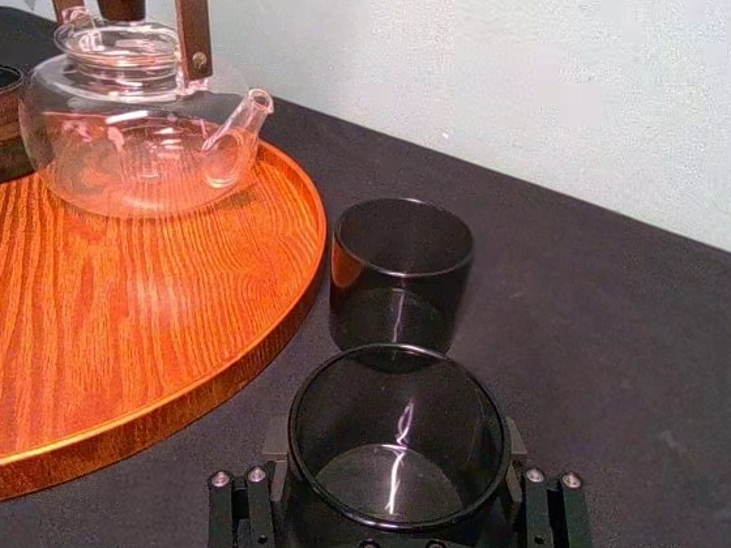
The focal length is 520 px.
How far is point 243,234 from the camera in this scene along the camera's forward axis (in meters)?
0.325

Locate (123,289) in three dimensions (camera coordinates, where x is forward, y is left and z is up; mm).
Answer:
(276, 129, -8)

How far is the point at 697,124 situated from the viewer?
35.6cm

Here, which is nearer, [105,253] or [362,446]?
[362,446]

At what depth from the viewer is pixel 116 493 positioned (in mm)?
190

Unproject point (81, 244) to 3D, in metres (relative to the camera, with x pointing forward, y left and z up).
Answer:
(0.303, 0.167, 0.017)

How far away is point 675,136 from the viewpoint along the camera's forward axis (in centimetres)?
36.7

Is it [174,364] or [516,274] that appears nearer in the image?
[174,364]

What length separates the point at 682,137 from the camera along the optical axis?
1.197ft

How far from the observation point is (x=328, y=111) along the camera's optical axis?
1.705 feet

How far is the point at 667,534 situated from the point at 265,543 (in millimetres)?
156

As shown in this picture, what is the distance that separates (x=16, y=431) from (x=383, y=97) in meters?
0.390

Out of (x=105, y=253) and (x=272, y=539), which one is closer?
(x=272, y=539)

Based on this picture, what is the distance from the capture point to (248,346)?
23.0cm

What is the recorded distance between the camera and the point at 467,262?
0.753 feet

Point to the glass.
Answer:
(397, 433)

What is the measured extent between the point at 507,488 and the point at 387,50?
402 mm

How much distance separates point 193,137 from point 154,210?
0.167 feet
